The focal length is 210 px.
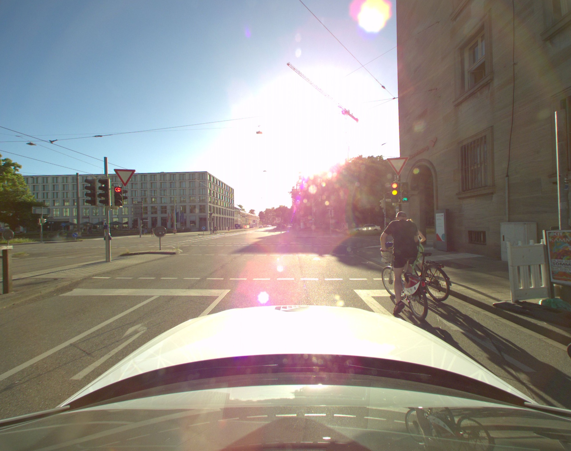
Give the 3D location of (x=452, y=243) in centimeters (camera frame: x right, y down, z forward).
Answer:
(757, 89, 991)

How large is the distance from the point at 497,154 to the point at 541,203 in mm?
2266

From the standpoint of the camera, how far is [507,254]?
3659 millimetres

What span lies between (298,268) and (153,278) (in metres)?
4.68

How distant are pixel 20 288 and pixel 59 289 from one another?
87 cm

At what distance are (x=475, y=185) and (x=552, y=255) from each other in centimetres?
663

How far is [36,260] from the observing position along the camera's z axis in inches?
418

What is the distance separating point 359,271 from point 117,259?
411 inches

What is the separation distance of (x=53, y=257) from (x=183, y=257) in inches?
303

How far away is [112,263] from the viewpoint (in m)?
8.74

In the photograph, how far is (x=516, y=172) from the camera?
7.04 metres

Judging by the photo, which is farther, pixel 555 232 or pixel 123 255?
pixel 123 255

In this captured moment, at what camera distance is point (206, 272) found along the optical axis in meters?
7.12

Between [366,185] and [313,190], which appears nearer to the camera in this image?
[366,185]

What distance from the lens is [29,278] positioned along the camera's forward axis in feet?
20.7

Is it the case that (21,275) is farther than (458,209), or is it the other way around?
(458,209)

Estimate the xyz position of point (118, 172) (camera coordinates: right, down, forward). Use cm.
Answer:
(-731, -217, 912)

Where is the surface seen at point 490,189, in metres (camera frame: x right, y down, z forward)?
(7.39, -1.27, 7.85)

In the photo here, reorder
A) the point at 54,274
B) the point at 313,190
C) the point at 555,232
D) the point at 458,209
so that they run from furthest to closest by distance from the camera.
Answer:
1. the point at 313,190
2. the point at 458,209
3. the point at 54,274
4. the point at 555,232

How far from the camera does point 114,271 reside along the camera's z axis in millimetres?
7272

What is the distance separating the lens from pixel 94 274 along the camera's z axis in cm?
683

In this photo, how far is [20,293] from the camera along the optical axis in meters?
4.68

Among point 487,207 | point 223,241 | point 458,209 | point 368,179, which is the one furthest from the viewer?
point 368,179
